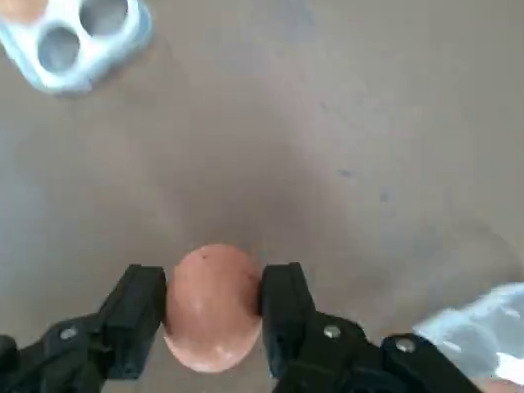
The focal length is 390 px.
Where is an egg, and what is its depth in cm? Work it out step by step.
Location: (213, 320)
Edges: (212, 245), (212, 372)
Size in pixels = 372 − 245 = 127 px
Physical size ≈ 4.1 cm
Depth = focal length × physical size ÷ size in pixels = 390 × 4.1 ÷ 127 = 12.6 cm
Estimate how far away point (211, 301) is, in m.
0.121
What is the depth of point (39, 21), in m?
0.287
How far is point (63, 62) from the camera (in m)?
0.300
